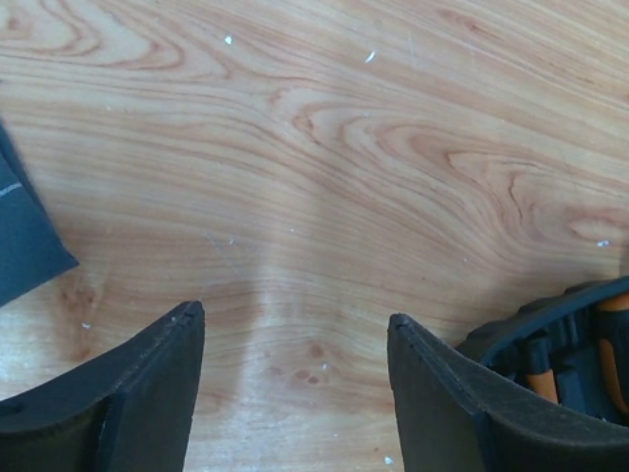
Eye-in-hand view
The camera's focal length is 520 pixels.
1. which one closer to camera, the spot at [65, 339] or the spot at [185, 45]?
The spot at [65, 339]
2. Estimate how far from the lens the spot at [57, 182] is.
17.3 centimetres
3. Estimate the true distance between the spot at [57, 182] and the spot at [608, 145].
28.0 centimetres
4. Which is further off, the spot at [608, 145] or the spot at [536, 423]?
The spot at [608, 145]
